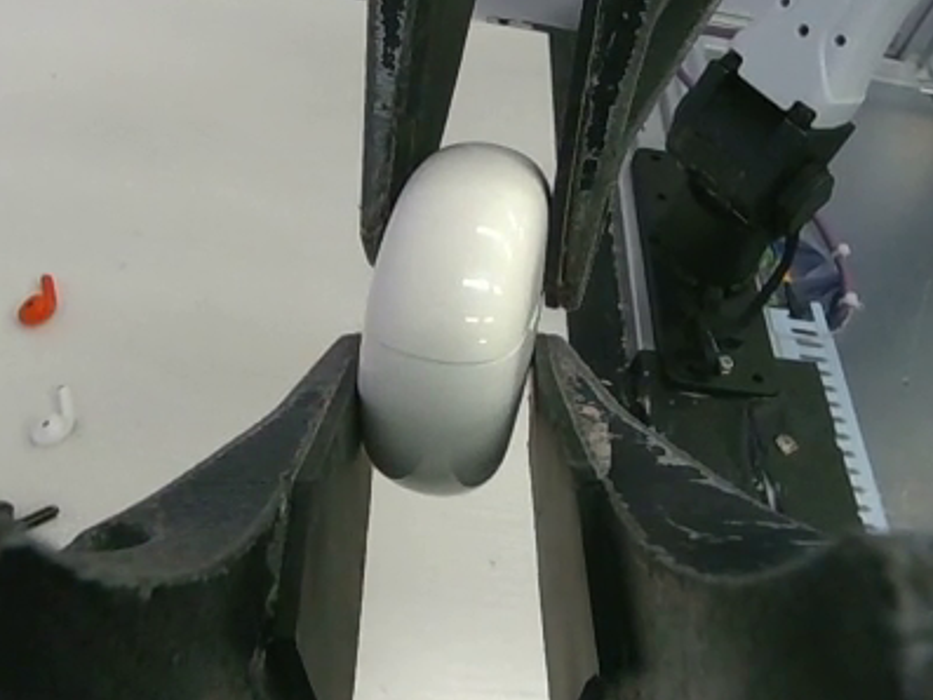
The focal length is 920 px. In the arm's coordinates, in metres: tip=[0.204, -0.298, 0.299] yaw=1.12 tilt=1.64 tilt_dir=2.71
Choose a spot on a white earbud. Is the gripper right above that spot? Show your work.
White earbud: pixel (52, 416)
Where the gripper would land: (448, 351)
Error right in the picture ~ -0.151 m
Error up in the picture ~ 0.147 m (as if seen from straight overhead; perspective puts the point's pixel below the landing spot)
Picture right, in the arm's axes = (cos(yaw), sin(yaw)) = (cos(1.12), sin(1.12)) = (0.436, 0.900)
Picture up, in the arm's axes = (-sin(yaw), cos(yaw)) = (-0.900, 0.436)
Move = error right * picture right + error up * picture up = -0.151 * (0.436, 0.900) + 0.147 * (-0.900, 0.436) = (-0.198, -0.072) m
Goal = tip + move = (0.204, -0.298) + (-0.198, -0.072) = (0.006, -0.370) m
Length of the move = sqrt((-0.198)**2 + (-0.072)**2) = 0.211 m
Lined up (within 0.02 m)? 0.211 >= 0.02, so no
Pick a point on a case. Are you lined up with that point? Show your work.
Case: pixel (454, 318)
Where the gripper would land: (448, 351)
Error right in the picture ~ -0.004 m
Error up in the picture ~ -0.022 m (as if seen from straight overhead; perspective puts the point's pixel above the landing spot)
Picture right, in the arm's axes = (cos(yaw), sin(yaw)) = (cos(1.12), sin(1.12)) = (0.436, 0.900)
Picture up, in the arm's axes = (-sin(yaw), cos(yaw)) = (-0.900, 0.436)
Move = error right * picture right + error up * picture up = -0.004 * (0.436, 0.900) + (-0.022) * (-0.900, 0.436) = (0.018, -0.013) m
Goal = tip + move = (0.204, -0.298) + (0.018, -0.013) = (0.222, -0.311) m
Length of the move = sqrt(0.018**2 + (-0.013)**2) = 0.022 m
Lined up (within 0.02 m)? 0.022 >= 0.02, so no
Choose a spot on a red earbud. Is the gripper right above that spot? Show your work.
Red earbud: pixel (38, 297)
Where the gripper would land: (448, 351)
Error right in the picture ~ -0.177 m
Error up in the picture ~ 0.213 m
Picture right, in the arm's axes = (cos(yaw), sin(yaw)) = (cos(1.12), sin(1.12)) = (0.436, 0.900)
Picture up, in the arm's axes = (-sin(yaw), cos(yaw)) = (-0.900, 0.436)
Move = error right * picture right + error up * picture up = -0.177 * (0.436, 0.900) + 0.213 * (-0.900, 0.436) = (-0.269, -0.066) m
Goal = tip + move = (0.204, -0.298) + (-0.269, -0.066) = (-0.065, -0.364) m
Length of the move = sqrt((-0.269)**2 + (-0.066)**2) = 0.277 m
Lined up (within 0.02 m)? 0.277 >= 0.02, so no
